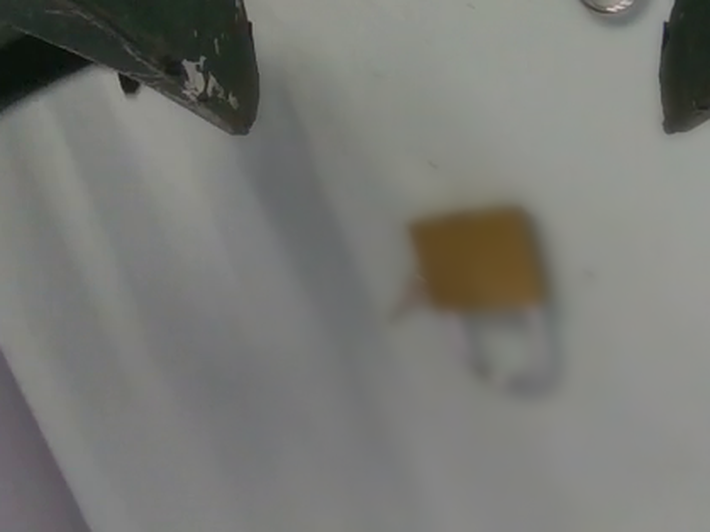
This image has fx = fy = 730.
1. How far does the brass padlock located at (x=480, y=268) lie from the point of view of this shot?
Roughly 0.361 metres
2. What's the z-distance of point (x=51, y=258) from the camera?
Roughly 0.644 metres
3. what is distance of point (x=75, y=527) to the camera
Roughly 0.869 metres
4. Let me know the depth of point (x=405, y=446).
Roughly 0.474 metres
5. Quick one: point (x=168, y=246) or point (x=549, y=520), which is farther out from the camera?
Point (x=168, y=246)
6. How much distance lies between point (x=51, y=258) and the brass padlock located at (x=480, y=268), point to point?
Roughly 0.421 metres
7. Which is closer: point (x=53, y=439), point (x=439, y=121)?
Point (x=439, y=121)
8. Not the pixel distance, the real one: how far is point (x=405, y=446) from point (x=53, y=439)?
Roughly 0.458 metres
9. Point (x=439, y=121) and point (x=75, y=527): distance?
Roughly 0.711 metres
